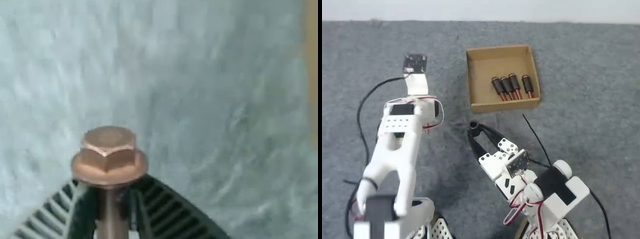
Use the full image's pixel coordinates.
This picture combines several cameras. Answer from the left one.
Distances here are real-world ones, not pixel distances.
As the crow flies, the spot at (108, 226) to the spot at (317, 21) is 11.6cm.
Between the spot at (108, 226) and the spot at (8, 80), the nearer to the camera turns out to be the spot at (108, 226).
Seen from the camera, the spot at (188, 173) lies at a depth of 16.8cm.
From where the picture was taken, the spot at (209, 138) is about 16.9cm away.
